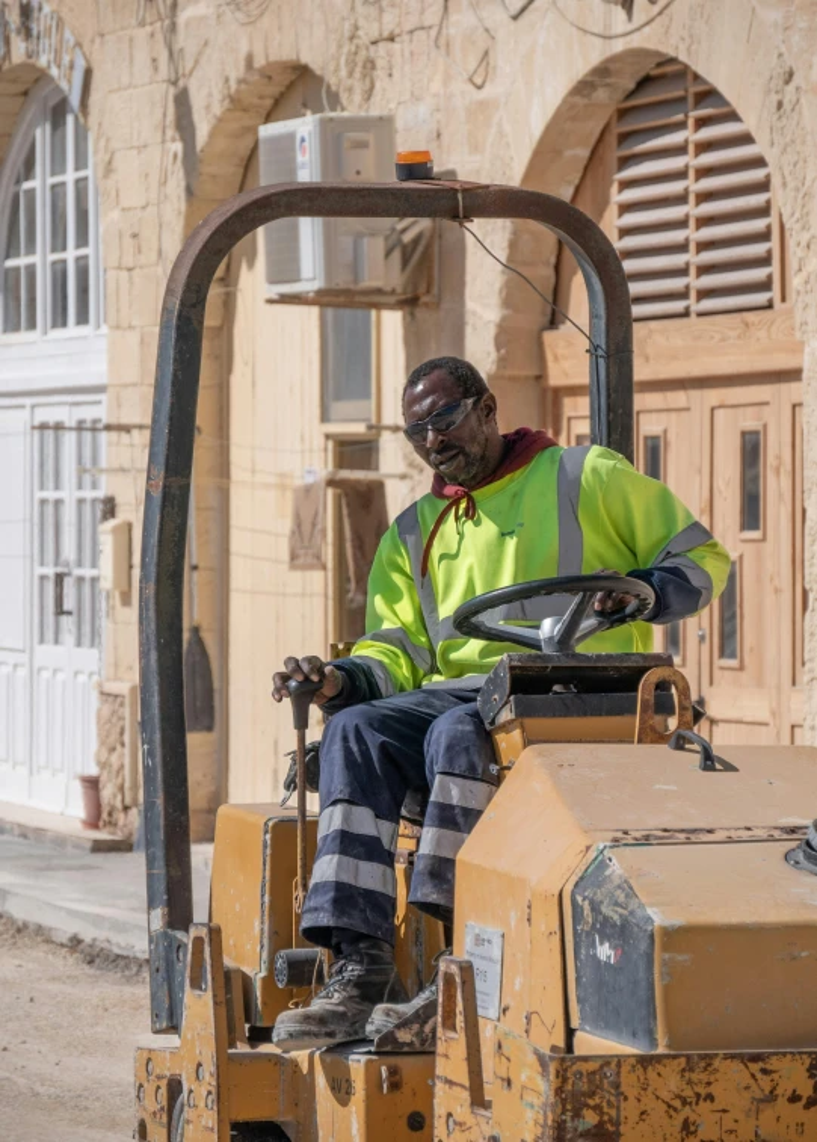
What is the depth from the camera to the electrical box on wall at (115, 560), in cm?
1734.7
